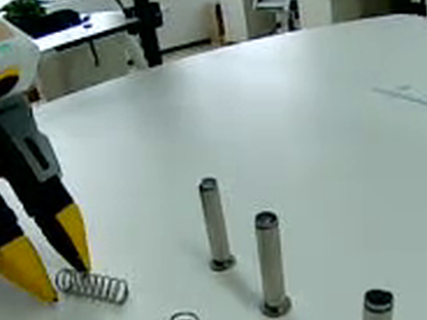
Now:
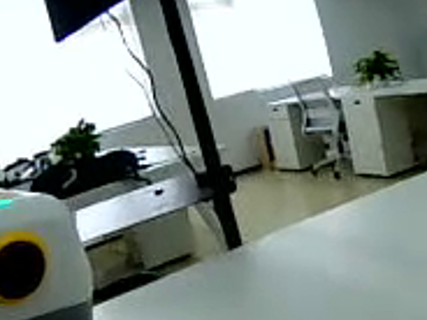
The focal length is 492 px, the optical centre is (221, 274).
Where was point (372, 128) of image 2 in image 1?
[324, 9]
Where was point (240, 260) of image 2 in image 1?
[159, 72]
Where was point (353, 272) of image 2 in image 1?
[259, 78]
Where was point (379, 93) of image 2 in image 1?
out of view
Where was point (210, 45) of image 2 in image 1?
out of view
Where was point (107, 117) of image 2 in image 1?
out of view
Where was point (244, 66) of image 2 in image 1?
out of view
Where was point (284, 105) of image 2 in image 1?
out of view
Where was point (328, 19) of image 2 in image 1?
out of view
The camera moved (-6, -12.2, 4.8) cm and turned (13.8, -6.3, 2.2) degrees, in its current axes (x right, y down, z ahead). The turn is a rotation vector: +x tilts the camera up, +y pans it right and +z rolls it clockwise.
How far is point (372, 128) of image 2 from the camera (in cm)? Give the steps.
In image 1: (324, 9)
Lens distortion: too large to triangulate
Depth ≈ 370.5 cm
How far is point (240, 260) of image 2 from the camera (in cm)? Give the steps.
In image 1: (159, 72)
Lens distortion: too large to triangulate
Depth ≈ 82.5 cm
